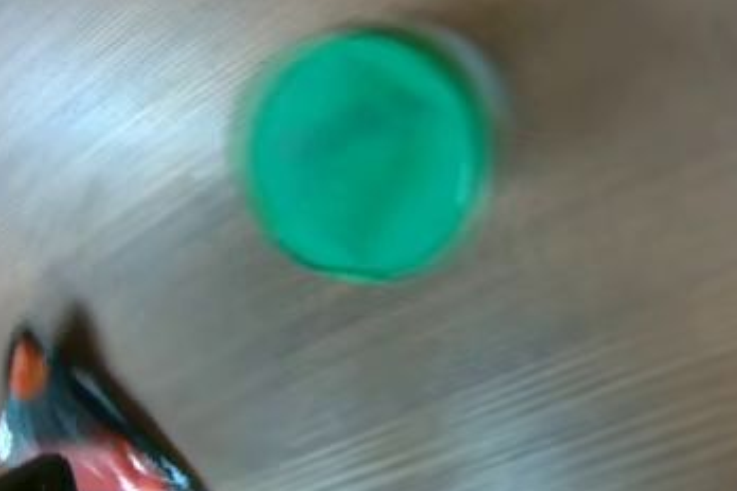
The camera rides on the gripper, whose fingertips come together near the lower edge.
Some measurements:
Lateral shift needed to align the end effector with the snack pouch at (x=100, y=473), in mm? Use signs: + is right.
-143

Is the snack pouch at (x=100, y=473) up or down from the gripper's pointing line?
down

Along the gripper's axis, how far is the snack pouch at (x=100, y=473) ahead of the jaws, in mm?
169

